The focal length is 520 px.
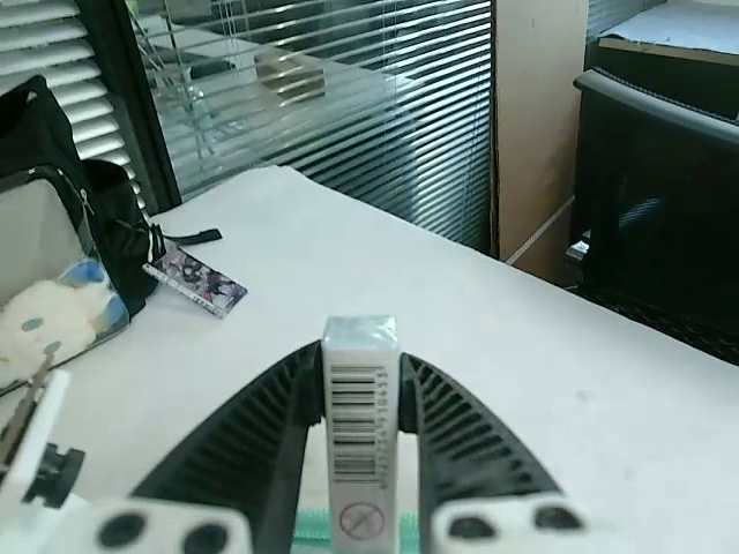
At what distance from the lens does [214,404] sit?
1.474 ft

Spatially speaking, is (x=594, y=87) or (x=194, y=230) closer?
(x=594, y=87)

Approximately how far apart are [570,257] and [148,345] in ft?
1.98

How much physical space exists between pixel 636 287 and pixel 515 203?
614 millimetres

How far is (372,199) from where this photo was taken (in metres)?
1.09

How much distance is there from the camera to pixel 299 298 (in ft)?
1.84

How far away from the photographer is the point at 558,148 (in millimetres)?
1360

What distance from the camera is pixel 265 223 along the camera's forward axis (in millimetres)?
686

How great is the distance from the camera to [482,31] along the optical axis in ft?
3.77

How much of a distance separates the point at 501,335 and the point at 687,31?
135.2 cm

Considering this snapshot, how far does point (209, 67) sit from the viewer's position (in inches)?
29.06

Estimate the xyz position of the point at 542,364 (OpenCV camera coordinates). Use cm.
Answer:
(14.7, 7.9, 47.5)

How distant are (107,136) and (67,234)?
0.842 ft

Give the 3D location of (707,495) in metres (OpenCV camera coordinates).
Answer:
(0.233, 0.156, 0.371)

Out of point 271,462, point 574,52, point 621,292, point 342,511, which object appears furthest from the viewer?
point 574,52

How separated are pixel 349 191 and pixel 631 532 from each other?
79.8 cm

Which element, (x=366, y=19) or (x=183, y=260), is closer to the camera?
(x=183, y=260)

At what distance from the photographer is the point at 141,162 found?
0.68m

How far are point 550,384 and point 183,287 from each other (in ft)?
1.23

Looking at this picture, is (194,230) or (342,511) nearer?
(342,511)

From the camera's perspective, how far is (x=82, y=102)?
623 mm

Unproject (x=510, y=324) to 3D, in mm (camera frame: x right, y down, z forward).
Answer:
(129, 47, 518)

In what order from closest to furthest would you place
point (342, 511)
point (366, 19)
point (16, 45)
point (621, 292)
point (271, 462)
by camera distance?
1. point (271, 462)
2. point (342, 511)
3. point (16, 45)
4. point (621, 292)
5. point (366, 19)
